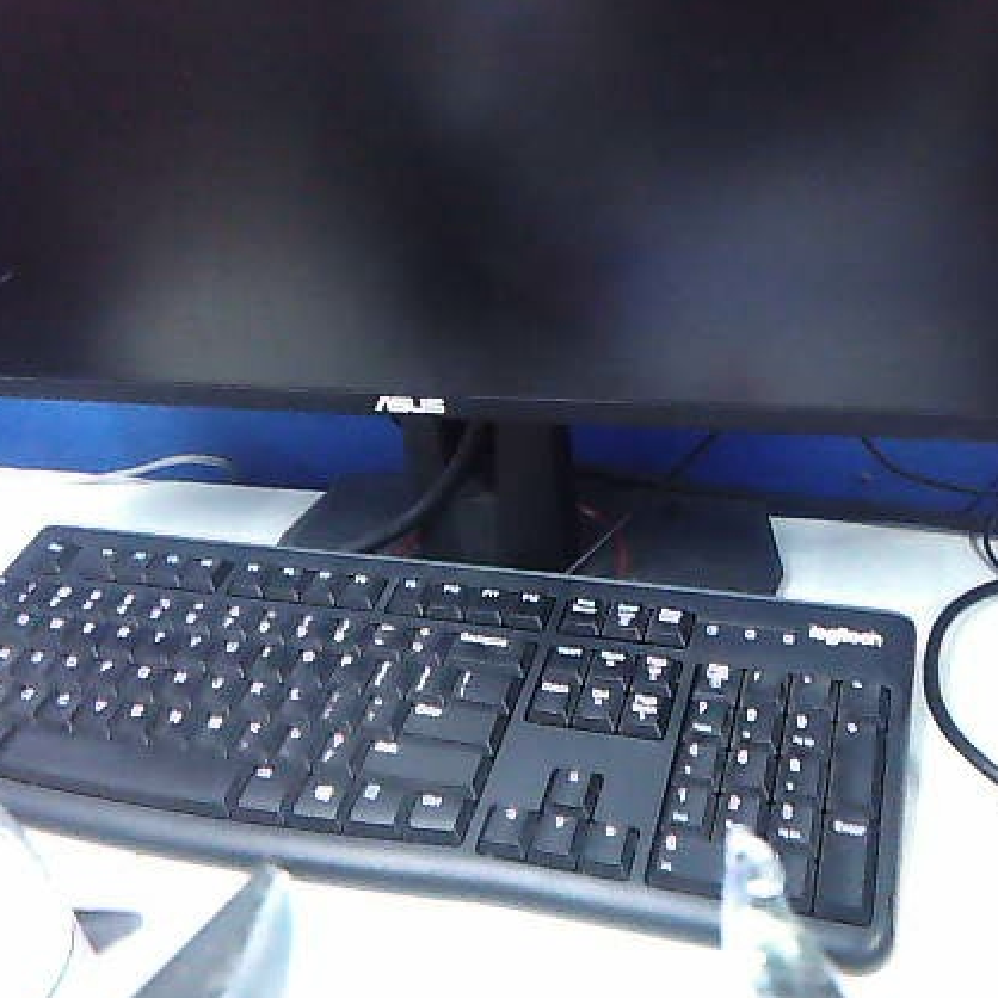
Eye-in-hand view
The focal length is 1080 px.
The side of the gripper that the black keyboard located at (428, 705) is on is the left.
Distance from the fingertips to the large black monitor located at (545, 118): 29 centimeters.
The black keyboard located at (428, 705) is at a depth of 44 centimeters.
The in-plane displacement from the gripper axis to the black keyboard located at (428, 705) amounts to 7 centimeters left and 24 centimeters down.
